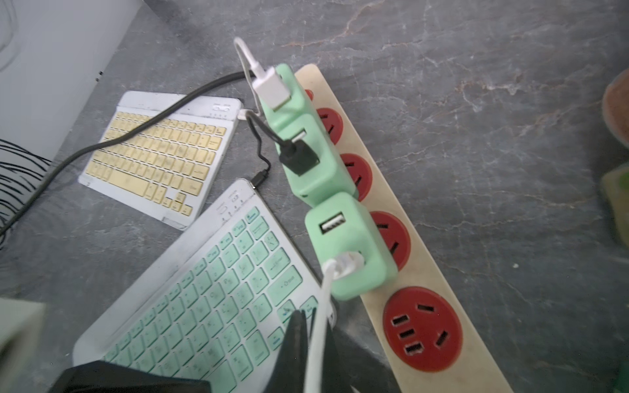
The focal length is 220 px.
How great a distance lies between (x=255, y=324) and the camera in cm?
17.0

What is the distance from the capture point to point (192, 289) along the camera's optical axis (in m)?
0.199

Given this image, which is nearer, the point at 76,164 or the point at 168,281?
the point at 168,281

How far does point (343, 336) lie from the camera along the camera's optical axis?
151mm

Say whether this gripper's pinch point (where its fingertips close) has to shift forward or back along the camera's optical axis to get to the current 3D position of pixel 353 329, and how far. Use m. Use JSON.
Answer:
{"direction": "forward", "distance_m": 0.055}

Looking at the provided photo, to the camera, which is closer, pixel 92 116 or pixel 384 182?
pixel 384 182

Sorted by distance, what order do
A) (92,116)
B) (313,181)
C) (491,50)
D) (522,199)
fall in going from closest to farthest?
(313,181)
(522,199)
(491,50)
(92,116)

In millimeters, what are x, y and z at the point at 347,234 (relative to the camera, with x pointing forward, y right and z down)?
(101, 18, 17)

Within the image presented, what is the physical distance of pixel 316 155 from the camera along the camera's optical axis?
109mm

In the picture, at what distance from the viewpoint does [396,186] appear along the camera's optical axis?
0.169 meters

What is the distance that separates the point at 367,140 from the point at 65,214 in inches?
16.76

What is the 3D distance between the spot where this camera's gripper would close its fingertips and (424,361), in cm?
6.4

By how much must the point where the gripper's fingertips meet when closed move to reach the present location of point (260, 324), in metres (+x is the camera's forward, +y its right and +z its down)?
(0.074, -0.037, 0.042)

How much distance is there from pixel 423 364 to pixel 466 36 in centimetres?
23.0

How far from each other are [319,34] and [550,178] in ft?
0.781

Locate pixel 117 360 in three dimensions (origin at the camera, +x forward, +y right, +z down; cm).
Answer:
(20.5, -17.8, 14.4)

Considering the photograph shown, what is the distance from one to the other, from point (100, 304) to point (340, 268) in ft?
0.968

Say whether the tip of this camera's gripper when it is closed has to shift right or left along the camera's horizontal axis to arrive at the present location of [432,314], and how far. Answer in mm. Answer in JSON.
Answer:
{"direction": "right", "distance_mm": 63}

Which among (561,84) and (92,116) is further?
(92,116)

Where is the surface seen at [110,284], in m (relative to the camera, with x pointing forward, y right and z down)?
(0.243, -0.219, 0.092)

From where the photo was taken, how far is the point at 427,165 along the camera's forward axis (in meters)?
0.166

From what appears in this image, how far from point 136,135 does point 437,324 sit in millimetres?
389

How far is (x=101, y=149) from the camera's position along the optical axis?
33.0cm

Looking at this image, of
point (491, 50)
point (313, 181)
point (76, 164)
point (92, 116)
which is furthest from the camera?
point (92, 116)

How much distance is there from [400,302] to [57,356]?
0.360m

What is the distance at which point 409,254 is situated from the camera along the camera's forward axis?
0.412 ft

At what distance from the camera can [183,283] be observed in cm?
20.5
